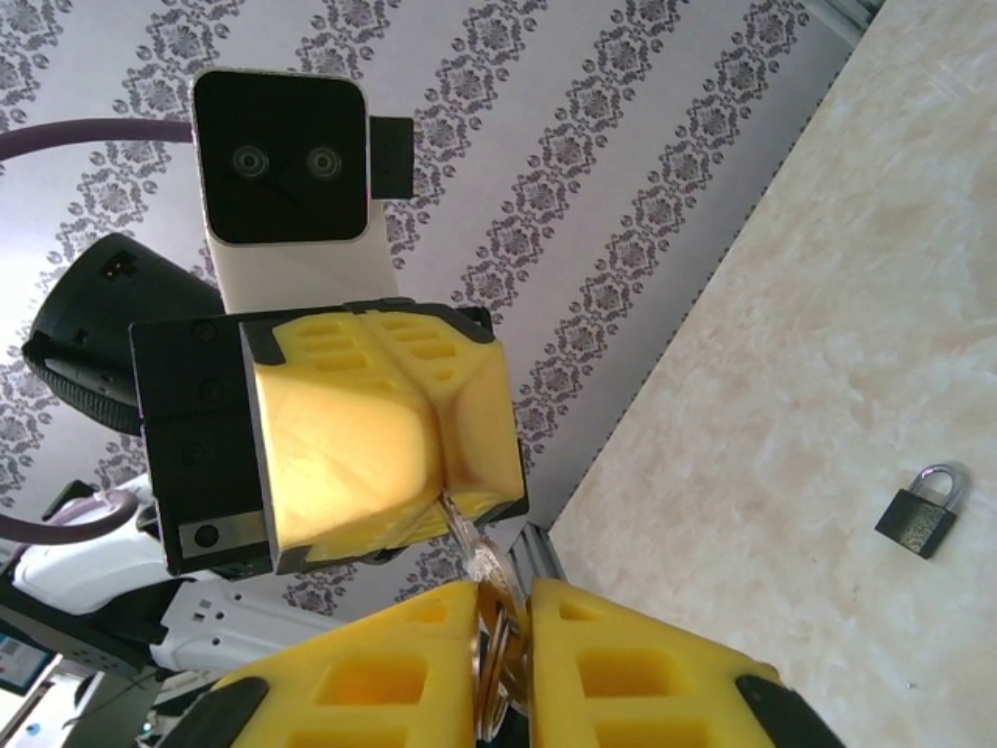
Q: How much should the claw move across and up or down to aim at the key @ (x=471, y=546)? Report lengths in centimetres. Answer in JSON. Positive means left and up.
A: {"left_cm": 0.5, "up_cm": 0.8}
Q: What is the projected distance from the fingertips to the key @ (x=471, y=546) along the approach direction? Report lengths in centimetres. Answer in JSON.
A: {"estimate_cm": 0.6}
